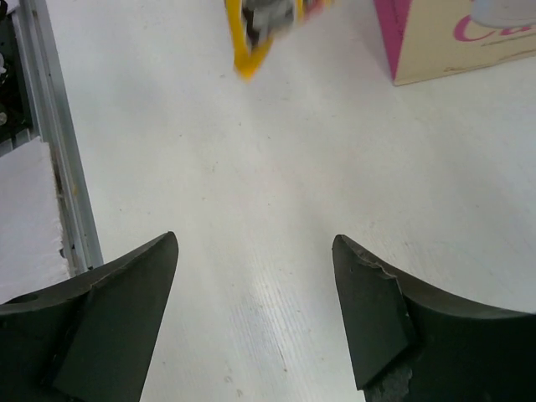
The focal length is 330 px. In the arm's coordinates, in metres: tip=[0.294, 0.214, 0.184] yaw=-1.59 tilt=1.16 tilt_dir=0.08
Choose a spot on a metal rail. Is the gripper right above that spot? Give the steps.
Metal rail: at (59, 167)
Spot straight below the gripper: (302, 269)
Error right in the picture ≈ -0.306 m
Error up in the picture ≈ 0.128 m
Picture right, in the arm's axes = (cos(yaw), sin(yaw)) = (cos(-1.59), sin(-1.59)) = (-0.019, -1.000)
Picture up, in the arm's axes = (-sin(yaw), cos(yaw)) = (1.000, -0.019)
Move = error right · picture right + error up · picture up = -0.306 · (-0.019, -1.000) + 0.128 · (1.000, -0.019) = (0.134, 0.304) m
New position = tip + move = (0.294, 0.214) + (0.134, 0.304) = (0.428, 0.518) m
Length of the move = √(0.134² + 0.304²) = 0.332 m
Lined up (within 0.02 m)? 0.332 ≥ 0.02, so no
